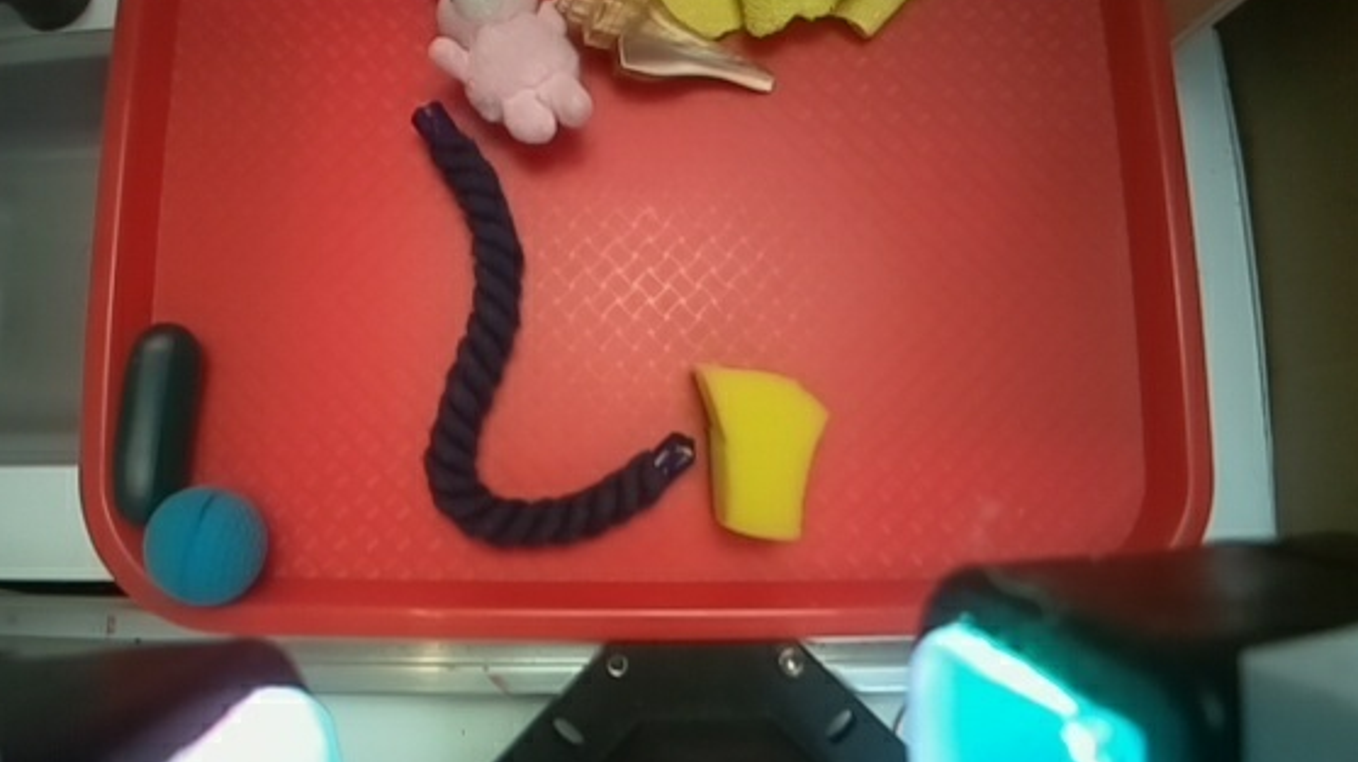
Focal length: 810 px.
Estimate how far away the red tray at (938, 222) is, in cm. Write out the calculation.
Actual span: about 40.1 cm
Edges: (96, 244), (1191, 244)
Span in the image = 1191 - 96 = 1095 px
Distance = focal length * actual span / span in the image = 810 * 40.1 / 1095 = 29.7 cm
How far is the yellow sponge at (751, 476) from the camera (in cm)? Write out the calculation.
Actual span: about 5.7 cm
Edges: (745, 535), (764, 373)
Span in the image = sqrt((764 - 745)^2 + (535 - 373)^2) = 163 px
Distance = focal length * actual span / span in the image = 810 * 5.7 / 163 = 28.3 cm
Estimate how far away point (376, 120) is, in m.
0.30
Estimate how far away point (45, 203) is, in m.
0.29
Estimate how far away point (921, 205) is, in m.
0.30
